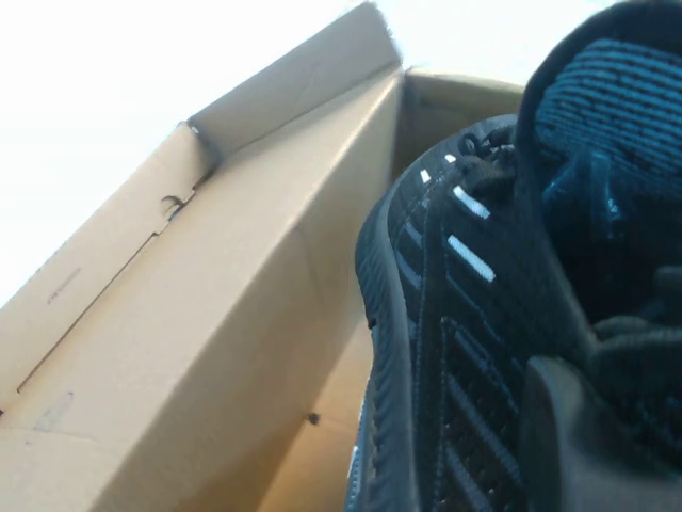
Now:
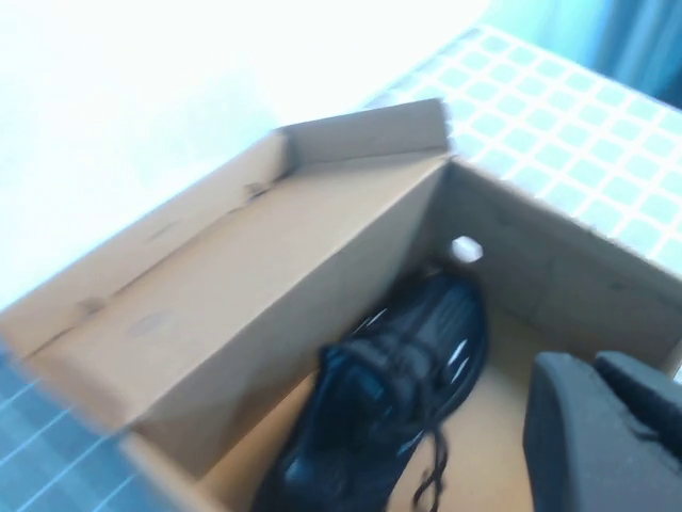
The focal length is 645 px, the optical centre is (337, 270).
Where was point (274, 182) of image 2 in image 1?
[194, 189]
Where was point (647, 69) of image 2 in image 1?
out of view
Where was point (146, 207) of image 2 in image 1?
[36, 258]
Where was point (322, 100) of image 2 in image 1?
[228, 79]
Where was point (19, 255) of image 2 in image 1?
out of view
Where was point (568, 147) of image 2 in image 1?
[527, 57]
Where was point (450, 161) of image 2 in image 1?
[406, 76]
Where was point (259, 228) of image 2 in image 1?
[188, 239]
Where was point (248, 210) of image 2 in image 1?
[172, 226]
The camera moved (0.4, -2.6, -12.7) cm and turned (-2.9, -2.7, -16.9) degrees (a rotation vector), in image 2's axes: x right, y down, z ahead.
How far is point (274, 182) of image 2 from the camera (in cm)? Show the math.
Same point in image 1: (194, 189)
Lens distortion: small
With the camera's turn undone = (194, 189) rotated by (2.9, 2.7, 16.9) degrees = (258, 123)
Shift in y = 123 - 182 = -59 px
Pixels from centre = 123 - 270 = -147 px
Depth = (focal length · move down - pixels from centre · move ahead) / shift = (645 · (-2.6) - (-147) · (-12.7)) / (-59) = (-1677 - 1866.9) / (-59) = -3543.9 / (-59) = 60.1 cm
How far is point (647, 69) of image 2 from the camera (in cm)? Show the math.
Same point in image 1: out of view, so can't triangulate
Depth by eye ≈ 144.6 cm
